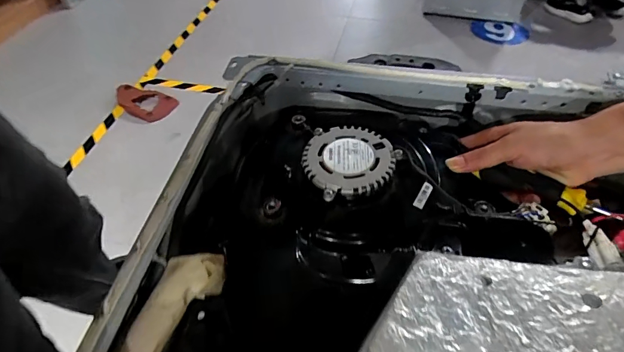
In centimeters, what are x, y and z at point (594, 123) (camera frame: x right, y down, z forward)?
(23.9, -4.4, 33.7)

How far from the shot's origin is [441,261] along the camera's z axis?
0.900 feet

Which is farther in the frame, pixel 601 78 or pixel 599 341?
pixel 601 78

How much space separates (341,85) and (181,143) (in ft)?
4.28

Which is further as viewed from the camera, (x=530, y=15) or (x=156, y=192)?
(x=530, y=15)

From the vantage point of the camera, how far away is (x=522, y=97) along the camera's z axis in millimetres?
396

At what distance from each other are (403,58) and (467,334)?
5.668ft

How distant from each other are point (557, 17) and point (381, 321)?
214.8cm

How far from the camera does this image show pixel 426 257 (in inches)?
10.94

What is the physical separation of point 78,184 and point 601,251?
1.50m

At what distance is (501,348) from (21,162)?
421 millimetres

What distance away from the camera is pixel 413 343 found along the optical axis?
238 millimetres

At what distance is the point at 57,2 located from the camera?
184.8 cm

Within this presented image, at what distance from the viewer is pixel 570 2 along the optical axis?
1.84 metres

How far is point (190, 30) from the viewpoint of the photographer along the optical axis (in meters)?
2.06

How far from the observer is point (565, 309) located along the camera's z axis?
9.69 inches

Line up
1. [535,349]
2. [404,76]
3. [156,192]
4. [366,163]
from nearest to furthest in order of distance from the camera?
[535,349], [366,163], [404,76], [156,192]

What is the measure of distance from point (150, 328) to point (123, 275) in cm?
3.7

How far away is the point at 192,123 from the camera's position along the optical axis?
1.64 meters

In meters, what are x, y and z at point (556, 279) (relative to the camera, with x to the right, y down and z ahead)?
(0.160, 0.067, 0.260)

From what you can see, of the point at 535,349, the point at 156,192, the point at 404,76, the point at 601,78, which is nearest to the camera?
the point at 535,349

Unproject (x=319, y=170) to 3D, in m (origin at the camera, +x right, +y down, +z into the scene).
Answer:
(0.006, -0.005, 0.344)

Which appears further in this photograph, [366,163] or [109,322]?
[366,163]
